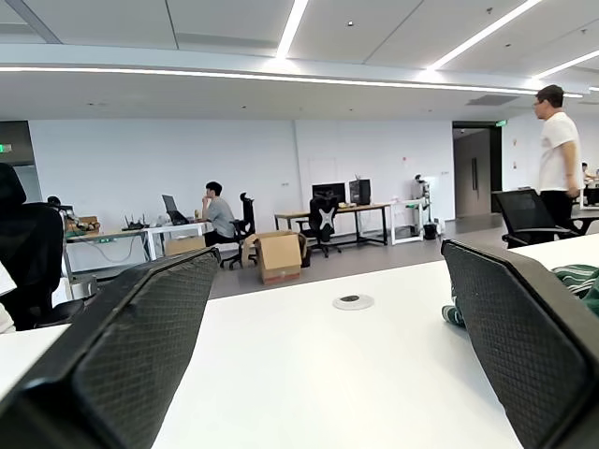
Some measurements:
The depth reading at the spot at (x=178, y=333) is 74 mm.
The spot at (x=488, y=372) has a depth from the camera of 77 mm.
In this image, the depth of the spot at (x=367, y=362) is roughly 319 mm.
